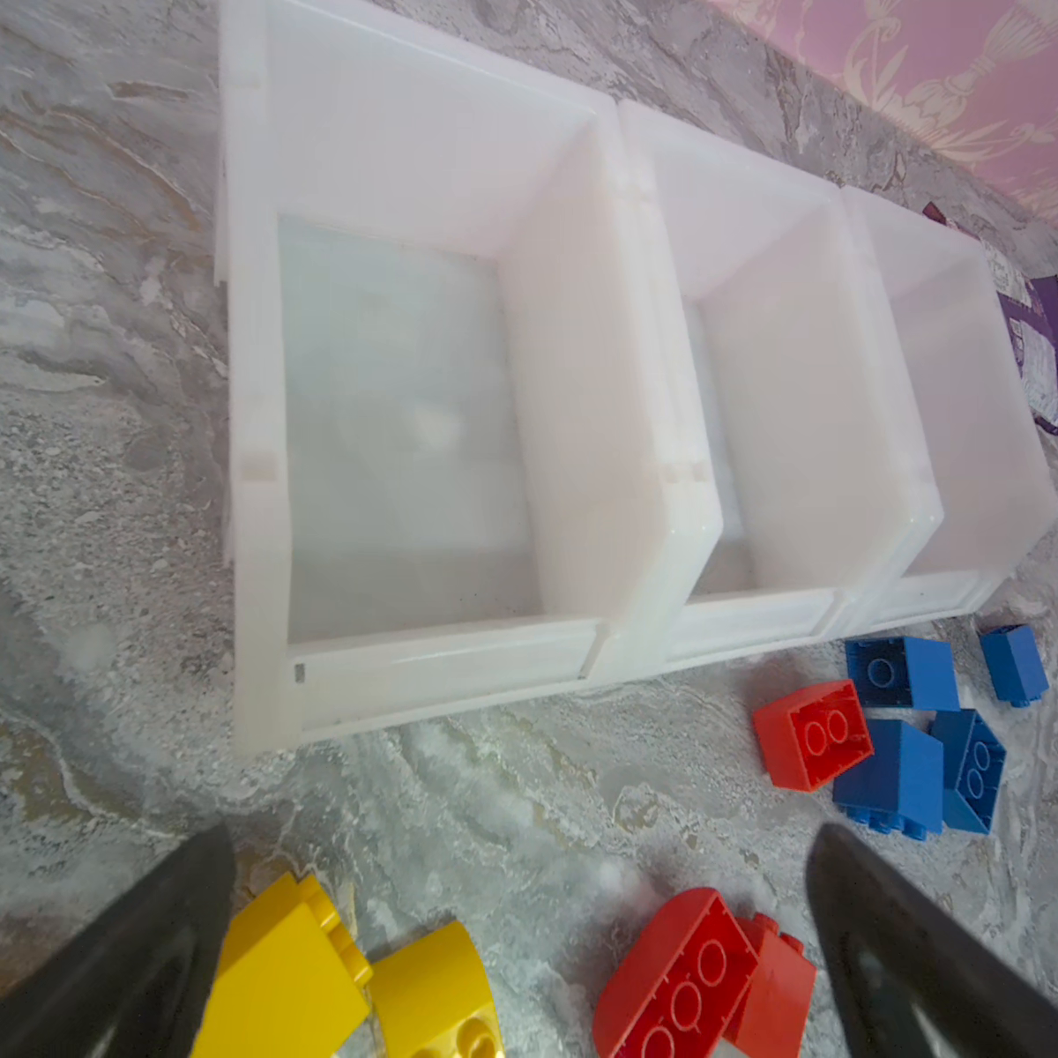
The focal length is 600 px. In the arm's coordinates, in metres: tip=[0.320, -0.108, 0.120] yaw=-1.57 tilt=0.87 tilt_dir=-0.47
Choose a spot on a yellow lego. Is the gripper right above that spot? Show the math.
Yellow lego: at (289, 1004)
Spot straight below the gripper: (350, 786)
Offset right in the image ≈ -0.018 m
Offset up in the image ≈ -0.043 m
Image right, in the arm's axes = (cos(yaw), sin(yaw)) = (cos(-1.57), sin(-1.57)) = (0.001, -1.000)
Image up, in the arm's axes = (-sin(yaw), cos(yaw)) = (1.000, 0.001)
Move = offset right × image right + offset up × image up = -0.018 × (0.001, -1.000) + (-0.043) × (1.000, 0.001) = (-0.043, 0.018) m
Goal = tip + move = (0.320, -0.108) + (-0.043, 0.018) = (0.277, -0.090) m
Length of the move = √((-0.043)² + 0.018²) = 0.047 m
Lined up (within 0.02 m)? 0.047 ≥ 0.02, so no
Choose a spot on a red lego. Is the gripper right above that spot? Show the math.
Red lego: at (812, 729)
Spot straight below the gripper: (350, 786)
Offset right in the image ≈ 0.196 m
Offset up in the image ≈ 0.011 m
Image right, in the arm's axes = (cos(yaw), sin(yaw)) = (cos(-1.57), sin(-1.57)) = (0.001, -1.000)
Image up, in the arm's axes = (-sin(yaw), cos(yaw)) = (1.000, 0.001)
Move = offset right × image right + offset up × image up = 0.196 × (0.001, -1.000) + 0.011 × (1.000, 0.001) = (0.011, -0.196) m
Goal = tip + move = (0.320, -0.108) + (0.011, -0.196) = (0.331, -0.304) m
Length of the move = √(0.011² + (-0.196)²) = 0.196 m
Lined up (within 0.02 m)? 0.196 ≥ 0.02, so no
